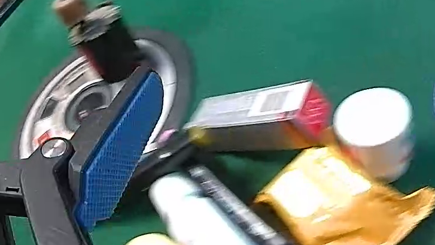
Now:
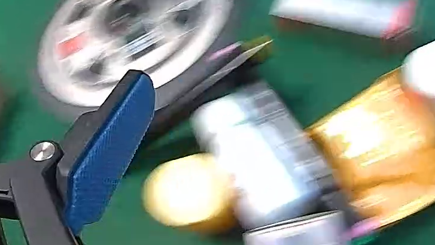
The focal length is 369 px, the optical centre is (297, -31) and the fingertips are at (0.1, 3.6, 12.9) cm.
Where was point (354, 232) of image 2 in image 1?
out of view
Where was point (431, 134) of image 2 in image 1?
[375, 188]
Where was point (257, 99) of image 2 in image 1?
[205, 171]
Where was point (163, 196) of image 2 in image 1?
out of view
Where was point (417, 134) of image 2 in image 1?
[360, 191]
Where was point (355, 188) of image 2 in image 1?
out of view
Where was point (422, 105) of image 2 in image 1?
[358, 160]
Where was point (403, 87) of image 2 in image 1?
[338, 146]
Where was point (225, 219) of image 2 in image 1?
out of view
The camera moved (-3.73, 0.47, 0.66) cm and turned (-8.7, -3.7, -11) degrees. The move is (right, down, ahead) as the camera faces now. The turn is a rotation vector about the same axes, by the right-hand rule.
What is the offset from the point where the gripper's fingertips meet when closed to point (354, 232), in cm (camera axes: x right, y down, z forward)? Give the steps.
In image 1: out of view, so can't triangulate
Depth ~ 13.8 cm
Right of the camera ~ 2.6 cm
Down from the camera ~ 12.2 cm
Offset = (right, down, depth) - fingertips = (2.6, 12.2, 13.8) - (0.1, 3.6, 12.9) = (2.5, 8.6, 0.9) cm
Between the fingers? no
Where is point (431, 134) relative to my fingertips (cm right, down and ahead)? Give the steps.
In image 1: (375, 188)
Lens distortion: too large to triangulate
Depth ~ 16.6 cm
Right of the camera ~ 6.8 cm
Down from the camera ~ 8.4 cm
Offset = (right, down, depth) - fingertips = (6.8, 8.4, 16.6) - (0.1, 3.6, 12.9) = (6.7, 4.8, 3.7) cm
Between the fingers? no
